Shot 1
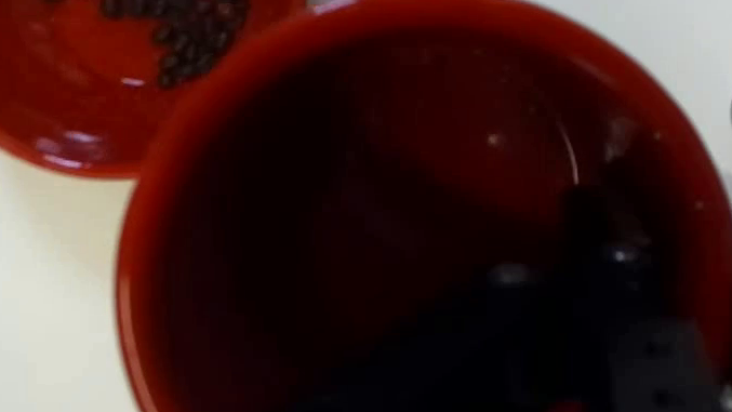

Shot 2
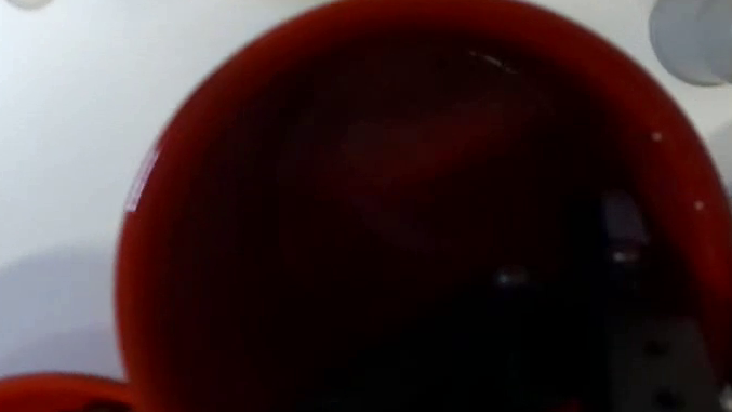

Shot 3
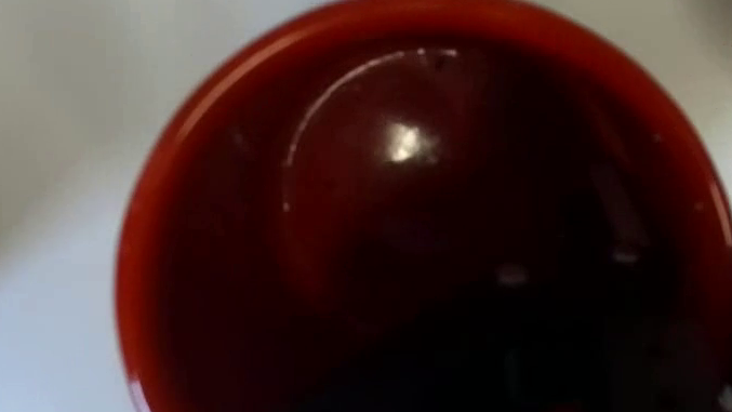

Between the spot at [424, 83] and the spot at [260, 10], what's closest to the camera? The spot at [424, 83] sits closer.
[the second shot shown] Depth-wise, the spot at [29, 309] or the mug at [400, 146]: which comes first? The mug at [400, 146] is in front.
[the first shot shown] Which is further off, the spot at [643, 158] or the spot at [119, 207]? I think the spot at [119, 207].
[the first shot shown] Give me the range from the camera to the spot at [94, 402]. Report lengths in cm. Roughly 45.2 centimetres.
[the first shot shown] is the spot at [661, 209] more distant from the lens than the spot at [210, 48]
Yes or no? no
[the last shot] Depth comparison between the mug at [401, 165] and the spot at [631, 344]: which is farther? I'd go with the mug at [401, 165].
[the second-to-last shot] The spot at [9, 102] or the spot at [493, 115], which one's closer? It looks like the spot at [493, 115] is nearer.
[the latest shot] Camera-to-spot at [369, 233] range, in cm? It's 17.9 centimetres away.
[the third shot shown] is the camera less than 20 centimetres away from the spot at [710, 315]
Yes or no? yes
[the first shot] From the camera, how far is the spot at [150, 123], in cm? Depth: 39.3 centimetres.
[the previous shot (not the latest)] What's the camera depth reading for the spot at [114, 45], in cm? That's 33.9 centimetres.
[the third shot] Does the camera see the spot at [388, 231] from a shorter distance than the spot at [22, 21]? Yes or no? yes
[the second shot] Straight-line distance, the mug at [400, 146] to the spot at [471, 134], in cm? That's roughly 1.5 centimetres.
